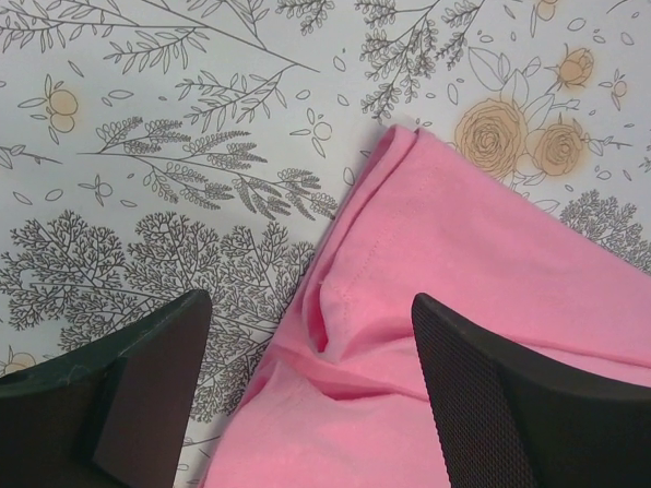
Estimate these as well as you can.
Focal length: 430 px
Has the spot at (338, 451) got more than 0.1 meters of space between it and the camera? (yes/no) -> Yes.
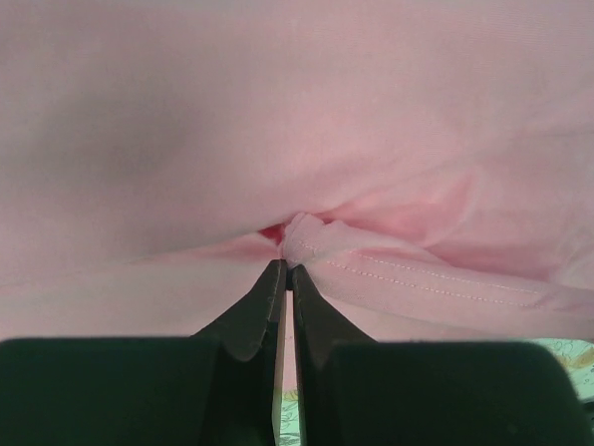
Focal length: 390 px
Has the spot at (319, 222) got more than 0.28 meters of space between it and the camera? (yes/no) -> No.
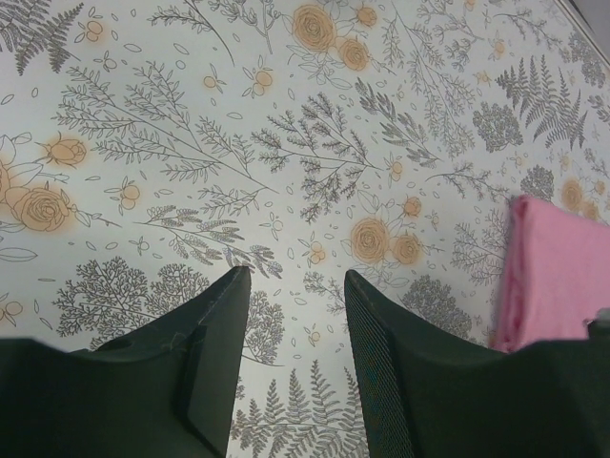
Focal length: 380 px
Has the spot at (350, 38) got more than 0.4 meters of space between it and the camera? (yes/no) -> No.
